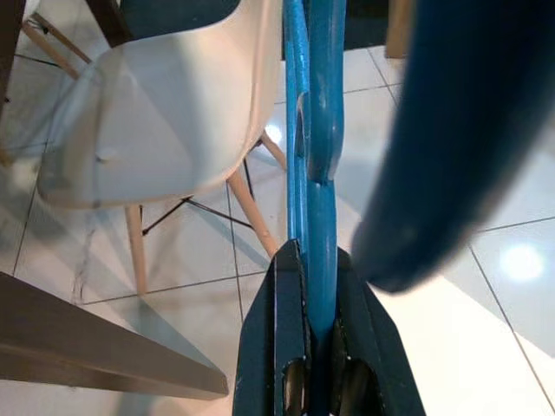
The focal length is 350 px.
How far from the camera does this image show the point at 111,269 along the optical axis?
3.046ft

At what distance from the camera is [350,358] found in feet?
0.21

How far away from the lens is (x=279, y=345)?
65 millimetres

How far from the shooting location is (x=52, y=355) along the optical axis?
0.824ft

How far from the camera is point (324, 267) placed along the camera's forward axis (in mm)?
71

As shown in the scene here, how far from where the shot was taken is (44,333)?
0.815 feet

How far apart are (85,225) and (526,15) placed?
1117 mm

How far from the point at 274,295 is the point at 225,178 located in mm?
463

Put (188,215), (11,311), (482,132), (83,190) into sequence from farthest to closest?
(188,215)
(83,190)
(11,311)
(482,132)

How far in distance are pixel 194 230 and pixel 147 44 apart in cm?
46.9

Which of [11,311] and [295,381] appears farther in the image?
[11,311]

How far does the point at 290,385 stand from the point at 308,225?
30 mm

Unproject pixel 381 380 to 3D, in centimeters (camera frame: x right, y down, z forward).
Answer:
(1.8, 3.1, 6.1)

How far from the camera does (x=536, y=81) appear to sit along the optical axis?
0.07 meters

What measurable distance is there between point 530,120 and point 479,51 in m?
0.03

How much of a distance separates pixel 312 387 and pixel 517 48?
0.258ft

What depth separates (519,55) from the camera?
69 mm

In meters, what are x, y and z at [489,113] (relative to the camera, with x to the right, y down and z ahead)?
(0.049, -0.020, 0.080)

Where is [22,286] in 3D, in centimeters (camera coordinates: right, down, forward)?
(-17.5, 5.8, 23.9)

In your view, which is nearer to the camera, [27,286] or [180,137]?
[27,286]

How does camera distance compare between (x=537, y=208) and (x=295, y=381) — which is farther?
(x=537, y=208)

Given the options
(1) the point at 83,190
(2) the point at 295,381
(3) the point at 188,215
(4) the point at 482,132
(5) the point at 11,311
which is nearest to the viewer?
(2) the point at 295,381

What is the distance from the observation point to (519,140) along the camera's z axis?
3.50 inches
